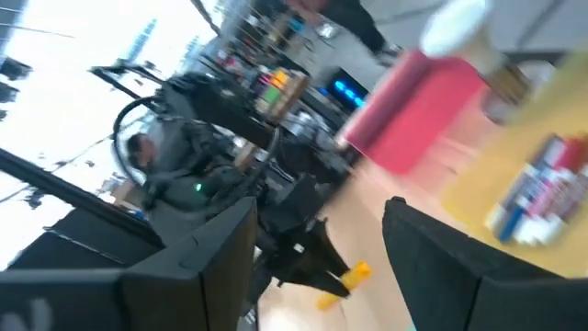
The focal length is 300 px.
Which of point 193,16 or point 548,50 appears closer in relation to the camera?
point 548,50

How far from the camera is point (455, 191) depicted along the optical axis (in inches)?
14.48

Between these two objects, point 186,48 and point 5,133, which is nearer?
point 5,133

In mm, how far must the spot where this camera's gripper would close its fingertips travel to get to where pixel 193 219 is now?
198

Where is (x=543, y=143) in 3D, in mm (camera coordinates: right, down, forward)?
(307, -27, 355)

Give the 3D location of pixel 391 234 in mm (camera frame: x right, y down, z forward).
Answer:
(33, 22, 95)

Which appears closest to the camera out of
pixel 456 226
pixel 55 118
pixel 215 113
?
pixel 456 226

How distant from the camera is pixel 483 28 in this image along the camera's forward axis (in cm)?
34.8

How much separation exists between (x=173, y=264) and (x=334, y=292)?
30.7 cm

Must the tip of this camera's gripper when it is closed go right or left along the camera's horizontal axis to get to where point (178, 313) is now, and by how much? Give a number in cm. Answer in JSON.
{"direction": "left", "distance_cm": 2.9}

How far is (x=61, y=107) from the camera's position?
343.7cm

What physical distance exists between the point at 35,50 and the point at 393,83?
4.008 metres

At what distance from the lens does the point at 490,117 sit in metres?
0.447

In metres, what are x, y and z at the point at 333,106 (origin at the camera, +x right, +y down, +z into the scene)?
(0.424, -0.595, 2.950)

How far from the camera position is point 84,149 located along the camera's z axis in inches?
144.09

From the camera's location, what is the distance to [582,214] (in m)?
0.291

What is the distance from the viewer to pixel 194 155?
1.096 feet

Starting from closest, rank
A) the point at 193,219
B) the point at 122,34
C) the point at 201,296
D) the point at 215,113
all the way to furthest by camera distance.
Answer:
the point at 201,296 < the point at 193,219 < the point at 215,113 < the point at 122,34

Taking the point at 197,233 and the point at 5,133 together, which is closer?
the point at 197,233

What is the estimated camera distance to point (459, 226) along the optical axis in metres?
0.398

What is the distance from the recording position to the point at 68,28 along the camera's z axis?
133.45 inches

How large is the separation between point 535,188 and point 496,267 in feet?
1.187

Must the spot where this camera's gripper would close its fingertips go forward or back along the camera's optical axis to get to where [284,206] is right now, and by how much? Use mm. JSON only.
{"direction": "forward", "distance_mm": 198}

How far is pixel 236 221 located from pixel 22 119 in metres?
4.195

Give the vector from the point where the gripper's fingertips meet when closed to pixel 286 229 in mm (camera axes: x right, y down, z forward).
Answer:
(-16, 50, 210)

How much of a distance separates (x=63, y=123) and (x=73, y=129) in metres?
0.121

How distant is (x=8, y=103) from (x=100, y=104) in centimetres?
94.3
